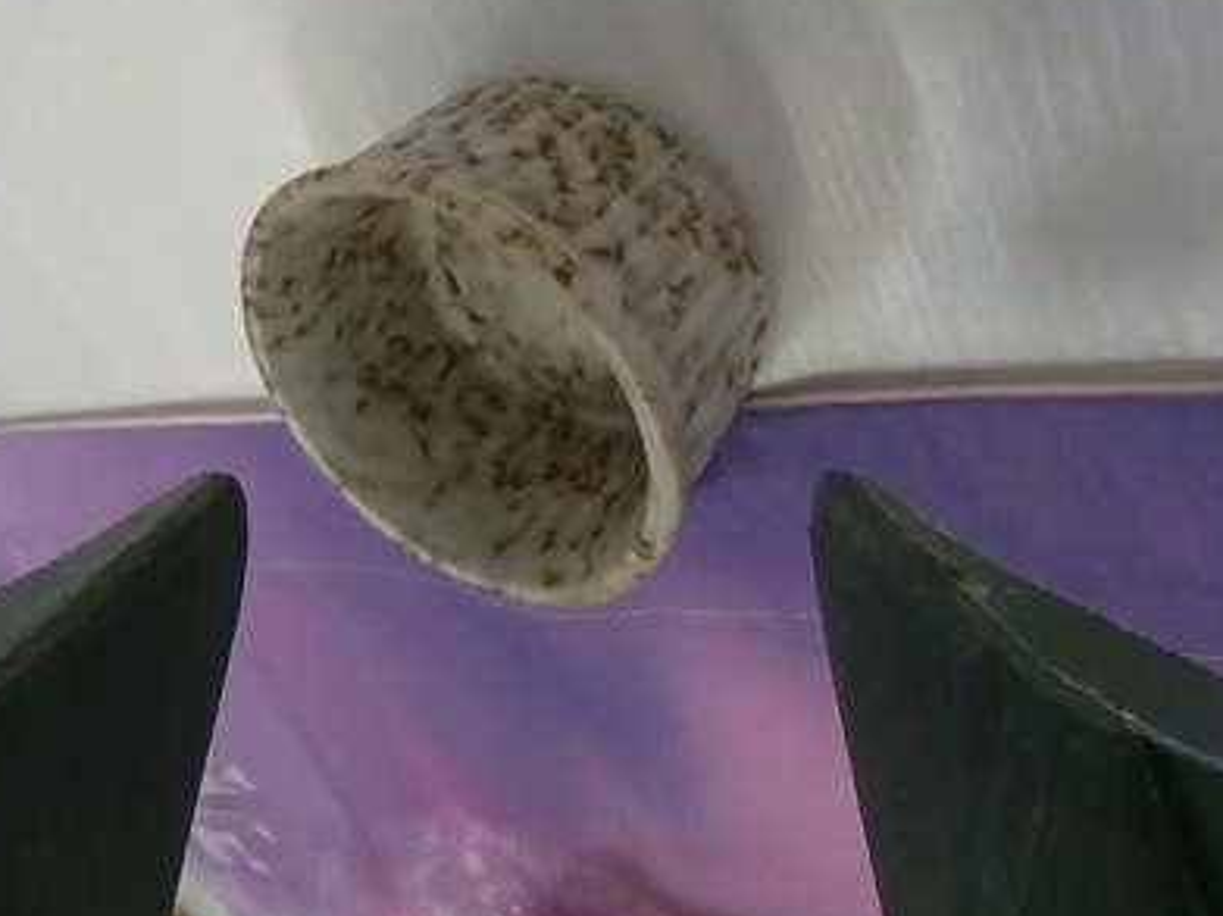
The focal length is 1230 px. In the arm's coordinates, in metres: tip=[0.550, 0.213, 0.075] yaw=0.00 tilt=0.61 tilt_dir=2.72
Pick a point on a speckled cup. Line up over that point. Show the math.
Speckled cup: pixel (511, 339)
Where the gripper would land: (703, 293)
Offset right in the image ≈ -0.029 m
Offset up in the image ≈ -0.015 m
Image right, in the arm's axes = (cos(yaw), sin(yaw)) = (cos(0.00), sin(0.00)) = (1.000, 0.000)
Image up, in the arm's axes = (-sin(yaw), cos(yaw)) = (0.000, 1.000)
Move = offset right × image right + offset up × image up = -0.029 × (1.000, 0.000) + (-0.015) × (0.000, 1.000) = (-0.029, -0.015) m
New position = tip + move = (0.550, 0.213) + (-0.029, -0.015) = (0.521, 0.198) m
Length of the move = √((-0.029)² + (-0.015)²) = 0.033 m
Already lined up (within 0.02 m)? 0.033 ≥ 0.02, so no
